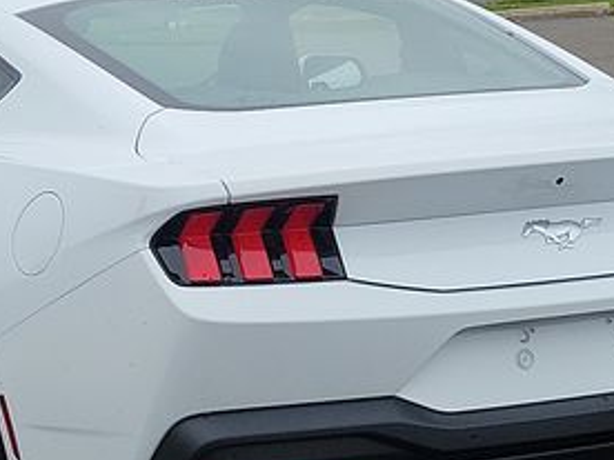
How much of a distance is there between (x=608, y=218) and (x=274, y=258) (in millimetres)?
747

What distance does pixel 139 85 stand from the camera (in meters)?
4.44

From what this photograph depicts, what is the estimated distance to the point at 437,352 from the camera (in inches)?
154

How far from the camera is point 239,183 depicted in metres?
3.85

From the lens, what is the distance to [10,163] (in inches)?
171

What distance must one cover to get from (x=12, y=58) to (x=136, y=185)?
89cm

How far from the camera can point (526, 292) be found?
3.98 metres

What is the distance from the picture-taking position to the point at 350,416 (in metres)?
3.85

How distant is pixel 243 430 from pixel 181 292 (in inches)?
11.5

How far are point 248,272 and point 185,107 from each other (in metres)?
0.62

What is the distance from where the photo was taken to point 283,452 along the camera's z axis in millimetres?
3833

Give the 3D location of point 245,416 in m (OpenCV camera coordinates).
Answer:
(-0.12, 0.36, 3.83)

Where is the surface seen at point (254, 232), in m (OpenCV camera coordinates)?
(-0.10, 0.00, 3.89)

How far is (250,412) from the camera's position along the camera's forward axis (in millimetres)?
3836

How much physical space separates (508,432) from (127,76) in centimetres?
124

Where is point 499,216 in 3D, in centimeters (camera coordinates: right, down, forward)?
(39, -3, 406)

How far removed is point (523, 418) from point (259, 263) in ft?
2.00

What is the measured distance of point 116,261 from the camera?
390 centimetres
